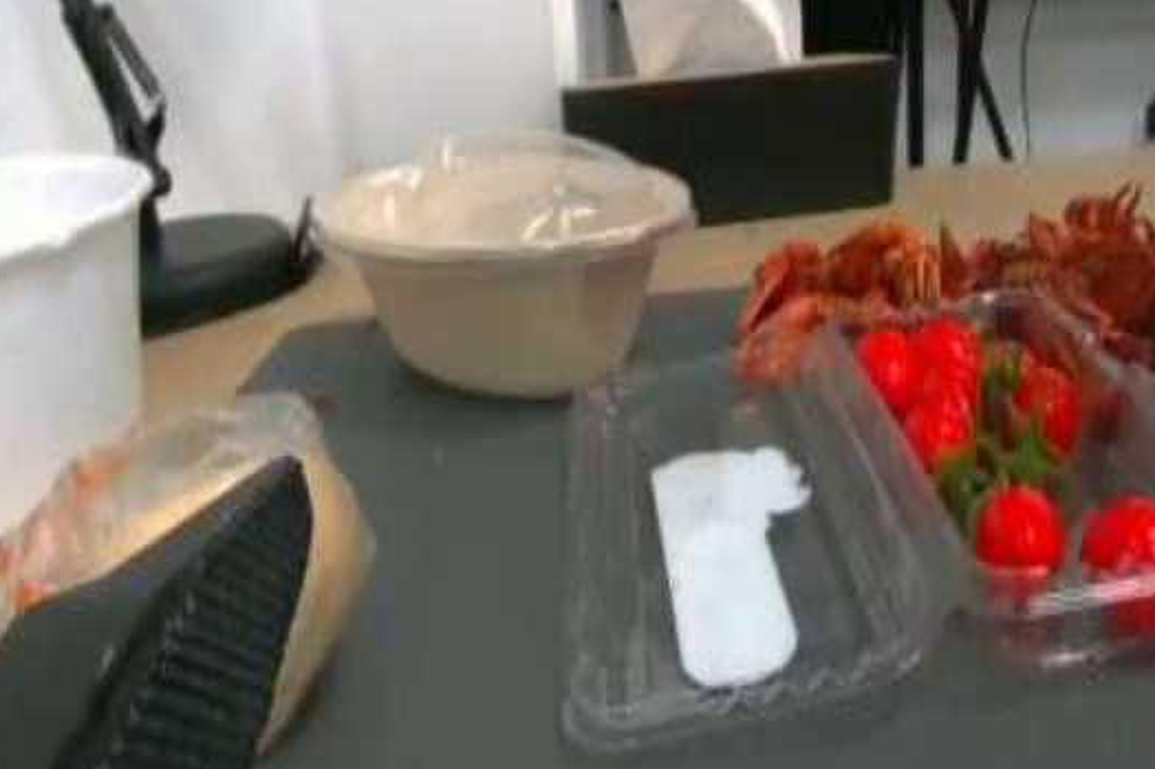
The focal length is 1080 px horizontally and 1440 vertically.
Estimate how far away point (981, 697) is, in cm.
29.4
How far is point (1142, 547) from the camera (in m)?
0.29
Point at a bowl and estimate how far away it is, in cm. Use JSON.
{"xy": [501, 254], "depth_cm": 44.6}
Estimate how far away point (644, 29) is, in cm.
73.8
